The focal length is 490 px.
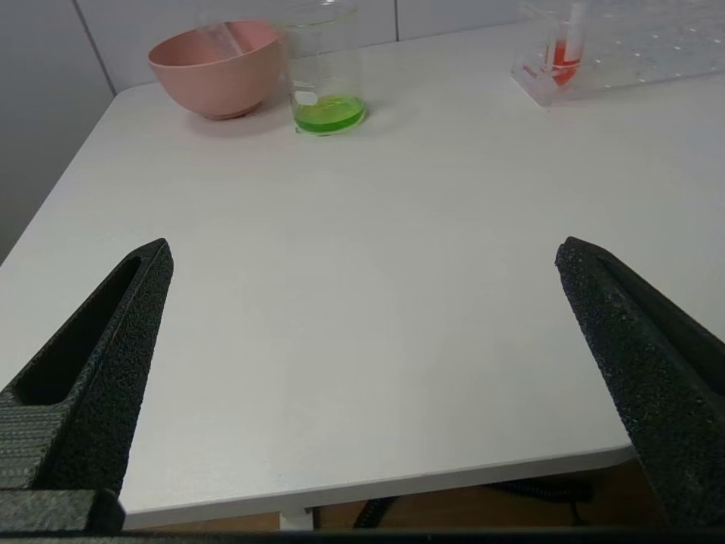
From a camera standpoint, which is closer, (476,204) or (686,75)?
(476,204)

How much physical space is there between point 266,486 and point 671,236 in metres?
0.292

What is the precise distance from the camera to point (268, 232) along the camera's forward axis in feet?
1.226

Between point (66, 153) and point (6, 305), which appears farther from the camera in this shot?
point (66, 153)

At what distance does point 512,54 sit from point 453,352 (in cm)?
42.5

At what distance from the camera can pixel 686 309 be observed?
285 mm

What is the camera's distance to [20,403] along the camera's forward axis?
0.228 feet

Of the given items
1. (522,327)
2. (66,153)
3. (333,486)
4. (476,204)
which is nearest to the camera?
(333,486)

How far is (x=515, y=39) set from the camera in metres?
0.591

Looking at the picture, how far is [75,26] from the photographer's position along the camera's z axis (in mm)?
600

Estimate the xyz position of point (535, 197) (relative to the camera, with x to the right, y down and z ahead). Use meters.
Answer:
(0.128, -0.055, 0.370)

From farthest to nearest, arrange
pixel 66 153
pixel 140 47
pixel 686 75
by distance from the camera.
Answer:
pixel 66 153 > pixel 140 47 > pixel 686 75

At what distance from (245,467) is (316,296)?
0.387 ft

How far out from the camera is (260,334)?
300mm

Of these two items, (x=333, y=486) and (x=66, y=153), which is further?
(x=66, y=153)

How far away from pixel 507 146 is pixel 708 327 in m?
0.211

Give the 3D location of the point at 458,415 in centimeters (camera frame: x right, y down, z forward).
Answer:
(4.7, 7.2, 24.8)

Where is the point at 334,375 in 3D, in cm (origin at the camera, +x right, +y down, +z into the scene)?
(-1.6, 5.8, 27.3)

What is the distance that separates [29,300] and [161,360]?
0.459ft

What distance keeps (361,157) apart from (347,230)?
0.338 feet

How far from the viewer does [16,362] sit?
0.991ft

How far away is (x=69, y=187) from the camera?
18.06 inches

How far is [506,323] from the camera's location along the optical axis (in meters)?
0.288
